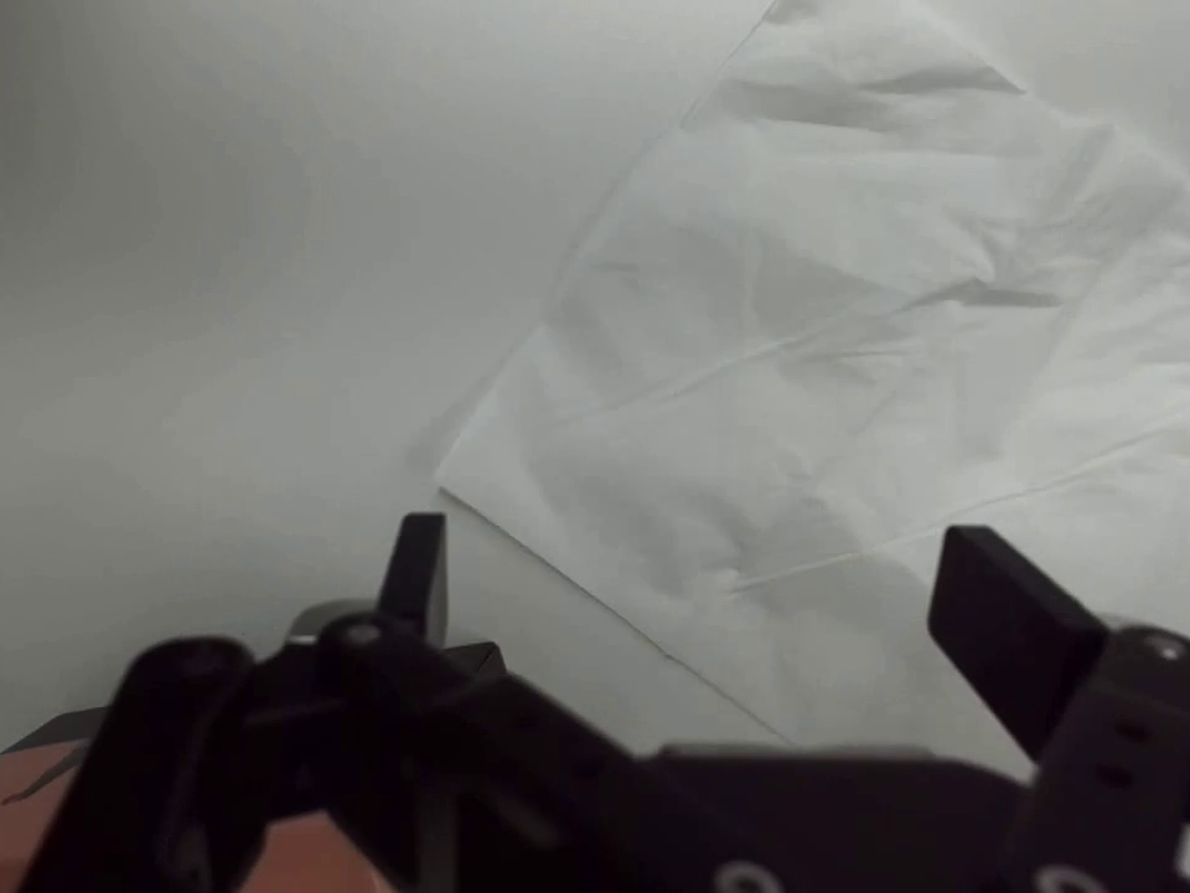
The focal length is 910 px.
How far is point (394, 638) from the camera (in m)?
0.115
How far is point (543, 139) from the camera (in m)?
0.321
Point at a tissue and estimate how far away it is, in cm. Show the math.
Pixel: (843, 360)
Endpoints: (700, 674), (1093, 122)
Span in the image = sqrt((1093 - 700)**2 + (674 - 122)**2) = 678 px
True span ~ 22.5 cm
Depth = focal length * true span / span in the image = 910 * 22.5 / 678 = 30.2 cm
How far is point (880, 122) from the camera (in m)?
0.291
